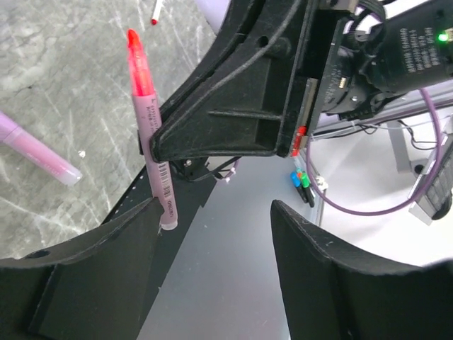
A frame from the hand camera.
Operator: If a ripple spread out evenly in all directions from the camera, which object would it pass first, the pale pink plastic pen at 13,134 or the salmon pink pen at 146,112?
Robot: The salmon pink pen
Operator: If this photo were flipped top to bottom, which half would the salmon pink pen at 146,112 appear in, left or right?
Robot: Left
Operator: Suppose the image were accidentally flipped horizontally. Would the pale pink plastic pen at 13,134 then show up to the left or right of the salmon pink pen at 146,112?
Robot: Right
Operator: In a nearest-first ordering of the salmon pink pen at 146,112 and the pale pink plastic pen at 13,134 by distance from the camera, would placing the pale pink plastic pen at 13,134 second be correct or wrong?
Robot: Correct
